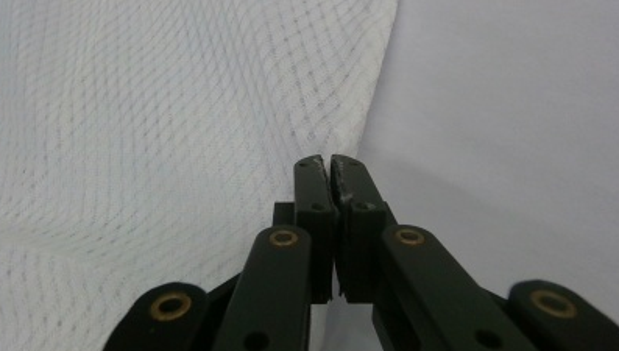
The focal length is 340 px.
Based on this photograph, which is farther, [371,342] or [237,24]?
[237,24]

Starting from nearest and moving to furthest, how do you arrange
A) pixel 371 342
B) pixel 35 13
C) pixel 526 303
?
pixel 526 303
pixel 371 342
pixel 35 13

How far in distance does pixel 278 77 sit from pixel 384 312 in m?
0.09

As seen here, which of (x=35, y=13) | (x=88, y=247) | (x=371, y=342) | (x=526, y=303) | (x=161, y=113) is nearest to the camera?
(x=526, y=303)

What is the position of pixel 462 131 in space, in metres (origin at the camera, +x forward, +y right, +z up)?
(0.118, 0.053, 0.015)

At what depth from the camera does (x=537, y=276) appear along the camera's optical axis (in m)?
0.10

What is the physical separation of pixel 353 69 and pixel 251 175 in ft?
0.17

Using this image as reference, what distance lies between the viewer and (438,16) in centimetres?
13.7

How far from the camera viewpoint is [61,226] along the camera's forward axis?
13.2cm

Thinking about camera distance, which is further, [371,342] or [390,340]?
[371,342]

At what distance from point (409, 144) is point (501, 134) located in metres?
0.03

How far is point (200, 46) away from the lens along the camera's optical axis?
0.16 m

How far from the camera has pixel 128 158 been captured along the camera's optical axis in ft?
0.47

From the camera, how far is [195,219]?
118 mm

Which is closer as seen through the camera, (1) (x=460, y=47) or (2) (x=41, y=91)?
(1) (x=460, y=47)

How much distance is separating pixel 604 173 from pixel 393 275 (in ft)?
0.28

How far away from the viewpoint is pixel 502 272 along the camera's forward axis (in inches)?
3.94

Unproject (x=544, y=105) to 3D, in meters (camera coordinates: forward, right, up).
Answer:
(0.115, 0.080, 0.024)

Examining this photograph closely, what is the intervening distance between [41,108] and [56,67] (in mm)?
24

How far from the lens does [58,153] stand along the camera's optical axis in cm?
15.5

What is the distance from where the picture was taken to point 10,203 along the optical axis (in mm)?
147

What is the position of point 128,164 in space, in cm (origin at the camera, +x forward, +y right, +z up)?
(14.1, -7.6, 0.5)

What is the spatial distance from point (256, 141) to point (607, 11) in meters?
0.14
